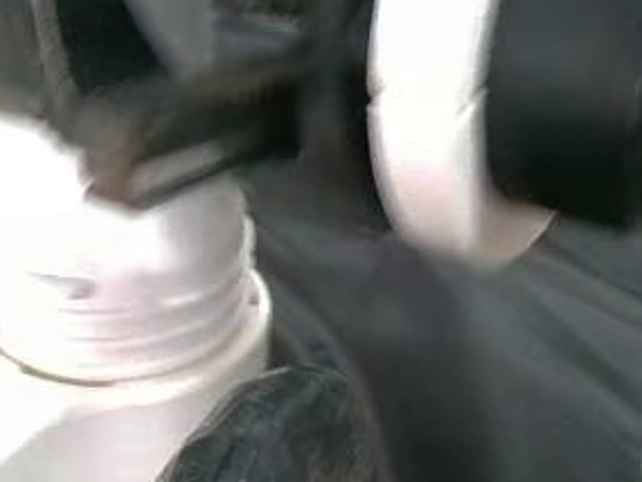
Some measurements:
the surface at (161, 143) ↔ the surface at (390, 30) distance ... 1.0 inches
sensor-to-surface at (161, 143) distance ... 3.9 inches
dist the surface at (521, 480) to the surface at (176, 264) ... 3.3 inches
the surface at (390, 30) camera distance ... 3.7 inches
the surface at (521, 480) z-depth ... 7.1 inches
the surface at (507, 208) range from camera ... 4.0 inches
viewer distance to the surface at (176, 264) ... 6.1 inches
